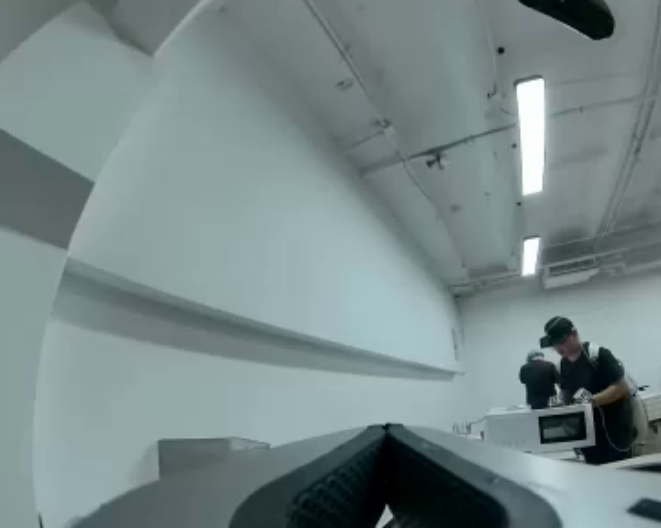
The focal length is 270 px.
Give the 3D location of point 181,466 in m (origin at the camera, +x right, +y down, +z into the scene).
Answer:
(-0.533, 0.664, 0.758)

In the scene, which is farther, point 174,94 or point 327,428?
point 327,428

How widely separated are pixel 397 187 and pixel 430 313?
160.3 centimetres

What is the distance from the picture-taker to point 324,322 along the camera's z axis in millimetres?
1487

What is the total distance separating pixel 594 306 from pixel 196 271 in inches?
217.46

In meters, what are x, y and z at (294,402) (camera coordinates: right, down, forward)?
(-0.204, 0.721, 1.347)

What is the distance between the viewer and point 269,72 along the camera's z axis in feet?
5.303

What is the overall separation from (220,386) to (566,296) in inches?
208.59

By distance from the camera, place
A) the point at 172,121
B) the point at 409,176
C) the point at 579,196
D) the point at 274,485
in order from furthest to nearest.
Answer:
the point at 579,196, the point at 409,176, the point at 172,121, the point at 274,485

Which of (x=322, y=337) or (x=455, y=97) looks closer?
(x=322, y=337)

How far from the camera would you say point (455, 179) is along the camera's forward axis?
2.684 m

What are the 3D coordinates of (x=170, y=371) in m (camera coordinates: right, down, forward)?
(-0.595, 0.377, 0.917)

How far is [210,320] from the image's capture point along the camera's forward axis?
112.0 centimetres

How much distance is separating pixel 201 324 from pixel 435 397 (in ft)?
10.360

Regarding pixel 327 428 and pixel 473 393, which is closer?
pixel 327 428

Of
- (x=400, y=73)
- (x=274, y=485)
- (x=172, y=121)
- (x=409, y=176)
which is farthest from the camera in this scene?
(x=409, y=176)

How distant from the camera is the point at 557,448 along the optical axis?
971 mm

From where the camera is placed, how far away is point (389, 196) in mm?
2767

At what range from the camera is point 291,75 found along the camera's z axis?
172.9 cm

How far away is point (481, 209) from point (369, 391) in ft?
8.234

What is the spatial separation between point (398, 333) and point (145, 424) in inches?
77.61

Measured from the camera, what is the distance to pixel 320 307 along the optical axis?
58.97 inches

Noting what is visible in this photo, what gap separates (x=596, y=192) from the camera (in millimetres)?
2521
